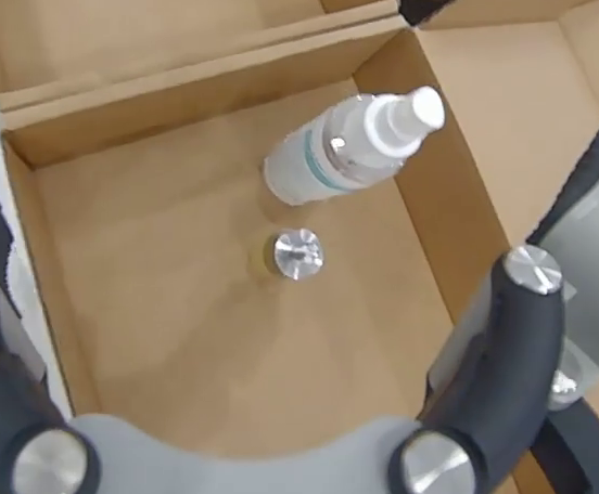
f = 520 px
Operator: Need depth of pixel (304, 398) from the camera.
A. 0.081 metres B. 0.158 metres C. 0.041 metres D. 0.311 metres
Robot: D
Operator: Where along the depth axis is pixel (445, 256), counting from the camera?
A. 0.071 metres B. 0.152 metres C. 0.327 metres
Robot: C
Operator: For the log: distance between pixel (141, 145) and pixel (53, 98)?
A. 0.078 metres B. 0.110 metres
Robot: A
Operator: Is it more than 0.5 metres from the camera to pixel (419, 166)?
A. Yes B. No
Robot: B
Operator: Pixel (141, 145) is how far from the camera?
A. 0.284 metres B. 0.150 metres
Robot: A
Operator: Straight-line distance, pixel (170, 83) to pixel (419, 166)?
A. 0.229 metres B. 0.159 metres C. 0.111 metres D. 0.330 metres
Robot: B
